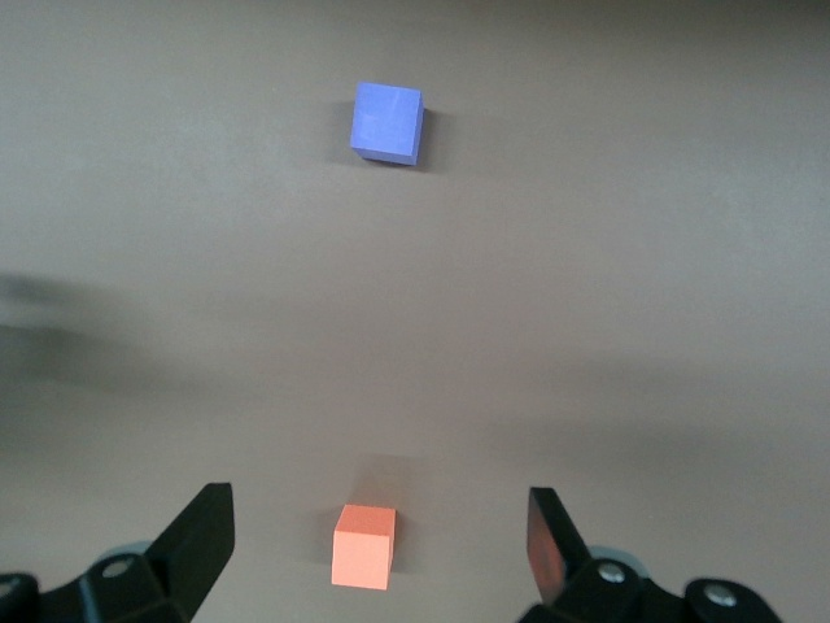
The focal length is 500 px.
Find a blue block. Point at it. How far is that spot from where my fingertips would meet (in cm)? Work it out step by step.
Where the fingertips would meet: pixel (385, 496), depth ≈ 16.4 cm
Blue block: pixel (387, 110), depth ≈ 46.8 cm
Forward = object depth - fingertip depth = 46.8 - 16.4 = 30.4 cm
Right of the fingertips ≈ -1.8 cm
Down from the fingertips ≈ -24.9 cm
Distance = √(forward² + right² + down²) = √(30.4² + (-1.8)² + (-24.9)²) = 39.3 cm
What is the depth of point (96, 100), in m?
0.538
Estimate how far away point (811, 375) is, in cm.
53.9
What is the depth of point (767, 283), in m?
0.528
